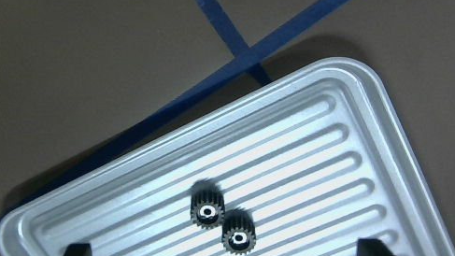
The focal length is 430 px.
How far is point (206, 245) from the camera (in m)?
0.29
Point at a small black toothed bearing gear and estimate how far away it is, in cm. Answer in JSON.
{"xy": [238, 238], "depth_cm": 27.7}
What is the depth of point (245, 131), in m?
0.26
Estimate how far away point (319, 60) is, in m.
0.24
